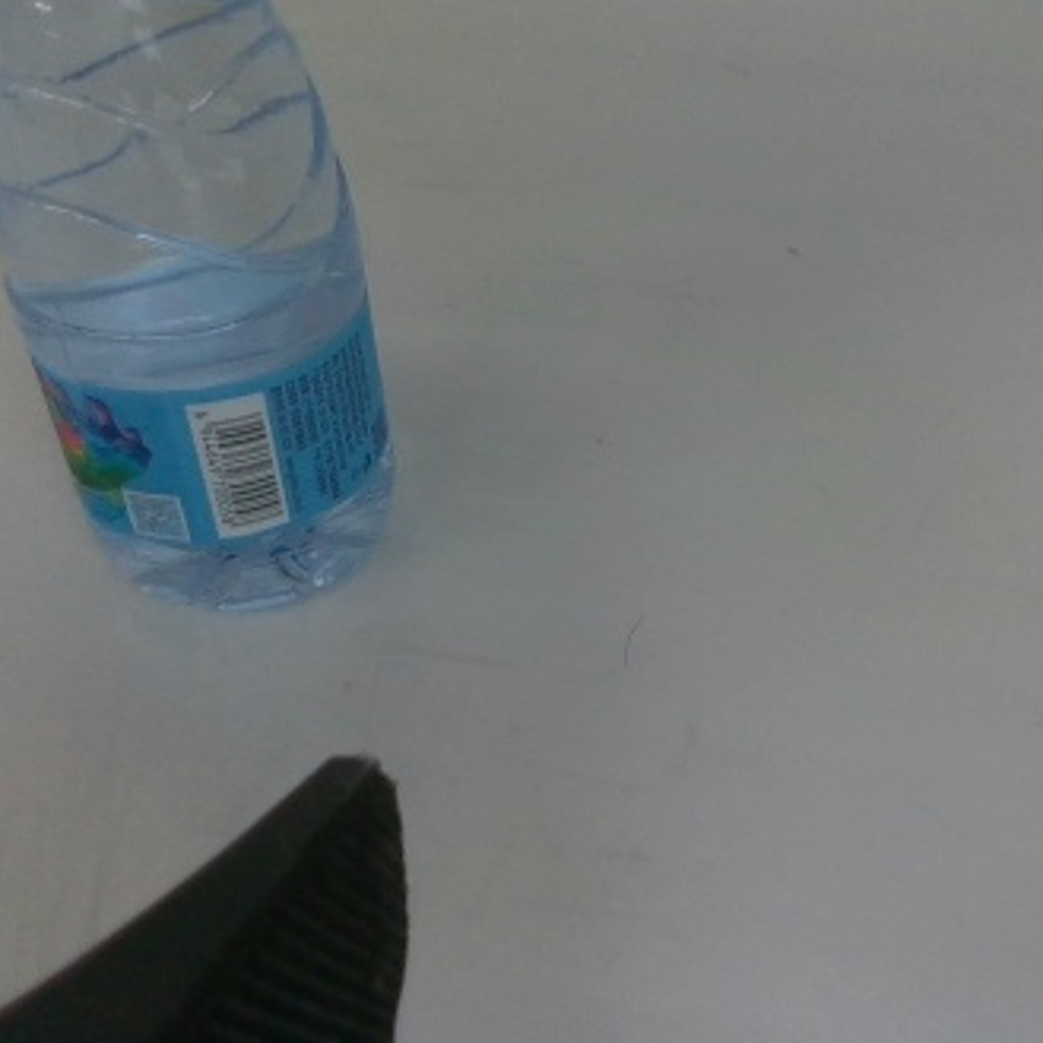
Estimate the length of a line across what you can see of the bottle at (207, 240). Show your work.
True size ~ 6.3 cm
Edges: (7, 278), (353, 213)
Size in pixels = sqrt((353 - 7)**2 + (278 - 213)**2) = 352 px
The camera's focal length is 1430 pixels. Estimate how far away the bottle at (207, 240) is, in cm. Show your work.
Distance = focal length * true size / size in pixels = 1430 * 6.3 / 352 = 25.6 cm
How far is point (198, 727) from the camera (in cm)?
27.6
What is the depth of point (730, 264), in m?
0.418
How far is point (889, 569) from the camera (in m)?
0.317
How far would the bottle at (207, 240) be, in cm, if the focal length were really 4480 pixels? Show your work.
Distance = focal length * true size / size in pixels = 4480 * 6.3 / 352 = 80.2 cm
